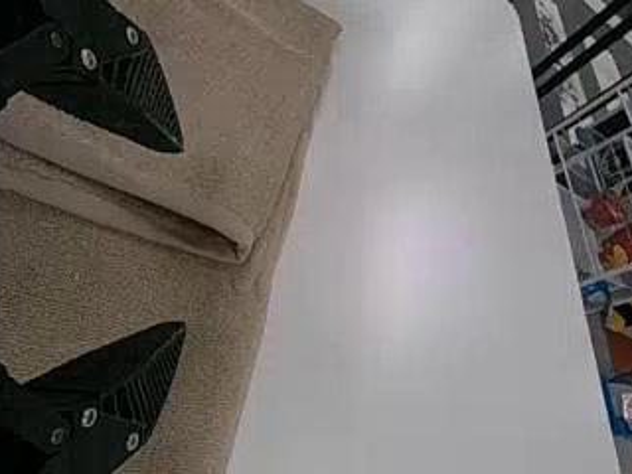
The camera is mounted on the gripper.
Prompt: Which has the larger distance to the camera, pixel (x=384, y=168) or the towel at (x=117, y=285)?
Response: pixel (x=384, y=168)

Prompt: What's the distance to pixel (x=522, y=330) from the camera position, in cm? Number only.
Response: 40.8

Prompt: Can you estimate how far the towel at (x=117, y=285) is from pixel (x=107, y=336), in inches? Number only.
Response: 1.1

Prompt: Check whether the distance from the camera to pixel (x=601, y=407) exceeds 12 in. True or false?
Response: True.

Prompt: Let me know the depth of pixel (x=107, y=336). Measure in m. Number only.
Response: 0.229

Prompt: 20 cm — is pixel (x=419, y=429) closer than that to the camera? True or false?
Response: False.

